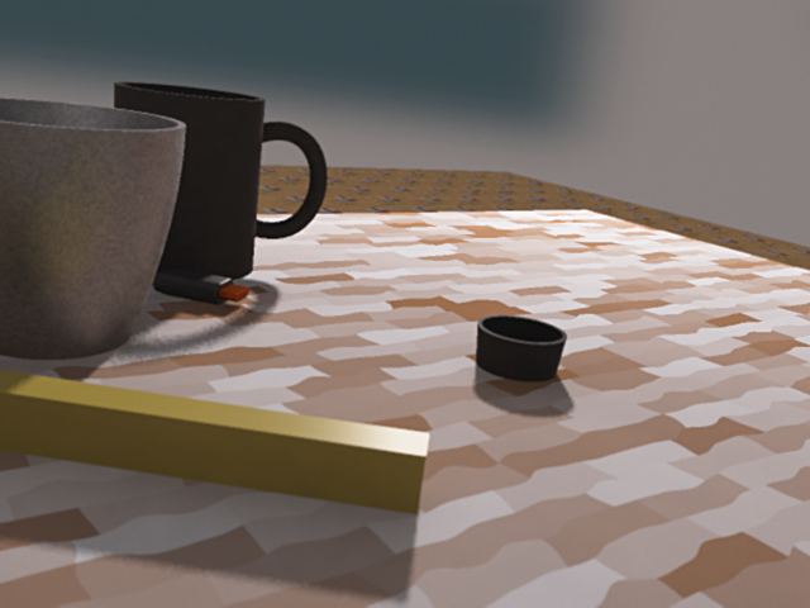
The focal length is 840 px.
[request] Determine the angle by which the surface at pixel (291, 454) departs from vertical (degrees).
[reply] 0°.
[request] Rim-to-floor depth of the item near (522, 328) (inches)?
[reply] 0.5 inches.
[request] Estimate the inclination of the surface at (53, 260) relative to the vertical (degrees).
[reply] 12°.
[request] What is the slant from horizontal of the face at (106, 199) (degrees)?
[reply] 83°.
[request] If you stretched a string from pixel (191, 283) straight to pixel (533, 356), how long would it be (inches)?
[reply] 6.3 inches.
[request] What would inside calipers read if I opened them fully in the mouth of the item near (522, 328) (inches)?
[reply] 1.3 inches.
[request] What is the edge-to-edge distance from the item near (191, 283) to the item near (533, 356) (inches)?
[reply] 4.4 inches.
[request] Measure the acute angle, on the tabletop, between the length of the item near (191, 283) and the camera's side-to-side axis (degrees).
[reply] 14°.
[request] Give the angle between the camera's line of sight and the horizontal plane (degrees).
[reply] 16°.
